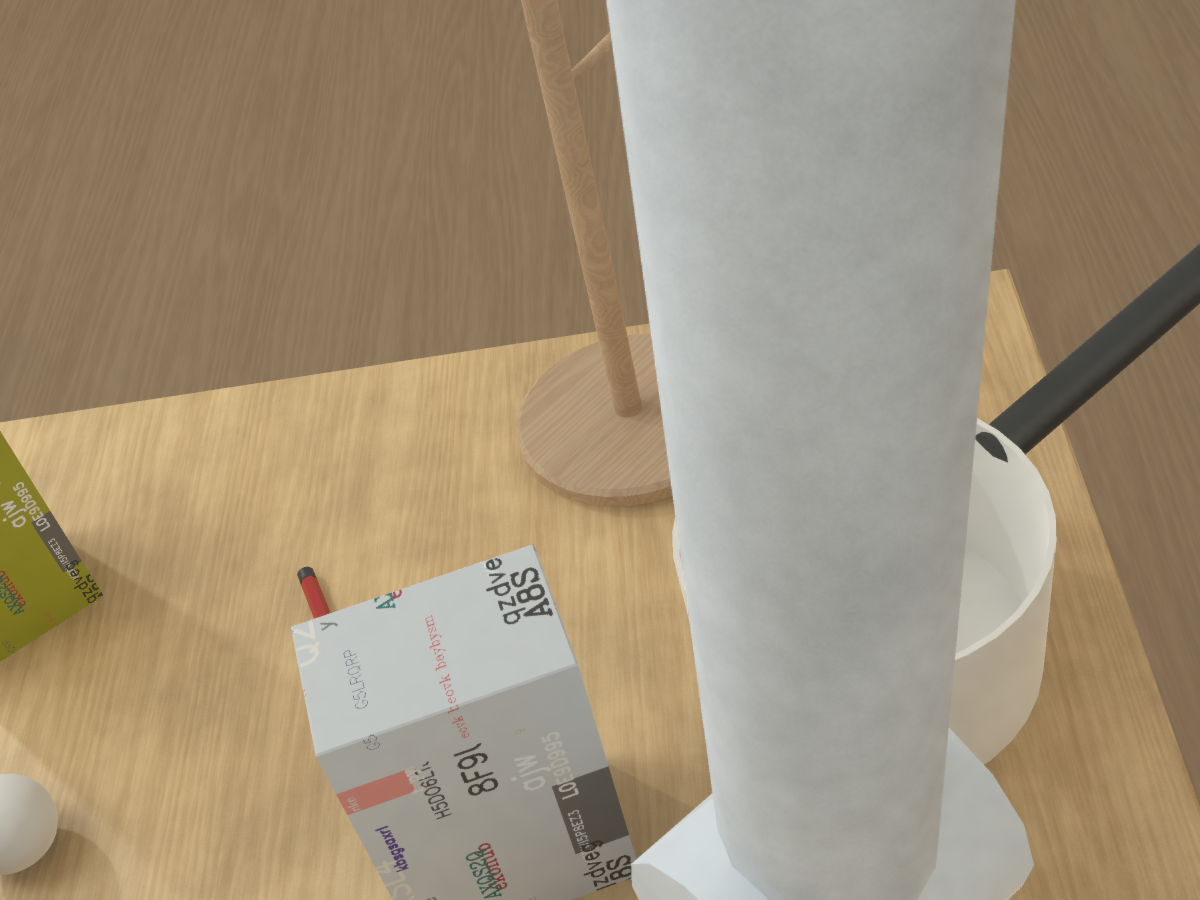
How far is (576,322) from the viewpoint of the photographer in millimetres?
1976

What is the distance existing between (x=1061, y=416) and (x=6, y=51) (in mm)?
2525

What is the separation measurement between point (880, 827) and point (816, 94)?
0.27m

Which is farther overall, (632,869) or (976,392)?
(632,869)

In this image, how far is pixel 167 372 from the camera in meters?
2.05

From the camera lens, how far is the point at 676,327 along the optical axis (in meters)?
0.33

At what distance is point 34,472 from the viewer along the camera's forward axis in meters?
0.96

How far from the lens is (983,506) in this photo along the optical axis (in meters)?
0.76

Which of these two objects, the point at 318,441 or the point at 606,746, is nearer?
the point at 606,746

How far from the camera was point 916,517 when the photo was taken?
1.195 ft

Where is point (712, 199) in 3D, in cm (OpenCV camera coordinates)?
(2.1, -4.8, 29.3)

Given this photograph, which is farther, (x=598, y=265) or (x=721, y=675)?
(x=598, y=265)

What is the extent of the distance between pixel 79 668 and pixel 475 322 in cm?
121.1

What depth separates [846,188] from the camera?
0.28m

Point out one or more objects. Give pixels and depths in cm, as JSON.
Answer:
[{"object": "box", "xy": [465, 738], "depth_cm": 59.3}]

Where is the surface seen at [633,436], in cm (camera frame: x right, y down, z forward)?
(1.9, -0.8, 87.3)

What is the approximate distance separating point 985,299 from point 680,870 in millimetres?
275

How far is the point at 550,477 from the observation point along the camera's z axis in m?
0.86
